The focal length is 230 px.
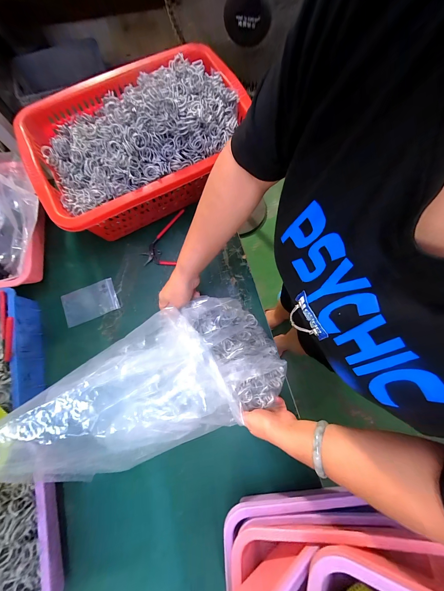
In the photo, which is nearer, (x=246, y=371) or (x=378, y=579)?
(x=378, y=579)

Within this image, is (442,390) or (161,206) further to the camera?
(161,206)

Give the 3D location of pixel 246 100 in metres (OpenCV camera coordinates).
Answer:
(0.049, -0.410, 0.472)

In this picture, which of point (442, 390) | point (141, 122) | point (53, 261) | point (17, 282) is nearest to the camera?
point (442, 390)

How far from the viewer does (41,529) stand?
1.183 ft

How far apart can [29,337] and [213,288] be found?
0.402 meters

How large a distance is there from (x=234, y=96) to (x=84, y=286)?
525 millimetres

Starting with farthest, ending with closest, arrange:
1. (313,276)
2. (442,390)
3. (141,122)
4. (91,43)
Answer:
1. (91,43)
2. (141,122)
3. (313,276)
4. (442,390)

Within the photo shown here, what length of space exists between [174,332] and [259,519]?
31.9cm

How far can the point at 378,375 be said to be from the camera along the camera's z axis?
0.190 m

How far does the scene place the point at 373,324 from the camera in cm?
18.0

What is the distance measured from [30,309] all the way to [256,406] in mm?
513

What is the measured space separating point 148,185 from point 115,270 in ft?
0.727

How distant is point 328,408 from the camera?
44.66 inches

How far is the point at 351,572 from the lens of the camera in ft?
0.817

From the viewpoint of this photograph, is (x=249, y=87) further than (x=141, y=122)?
Yes

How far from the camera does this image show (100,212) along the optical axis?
0.408 metres

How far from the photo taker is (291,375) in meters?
1.133

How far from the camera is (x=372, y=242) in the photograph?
179 mm

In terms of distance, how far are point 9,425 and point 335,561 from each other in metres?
0.388

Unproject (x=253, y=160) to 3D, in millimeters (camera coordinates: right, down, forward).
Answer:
(39, -171, 286)

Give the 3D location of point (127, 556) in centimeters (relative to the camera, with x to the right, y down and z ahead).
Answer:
(-17.7, 48.3, 41.9)

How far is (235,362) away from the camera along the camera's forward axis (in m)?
0.427
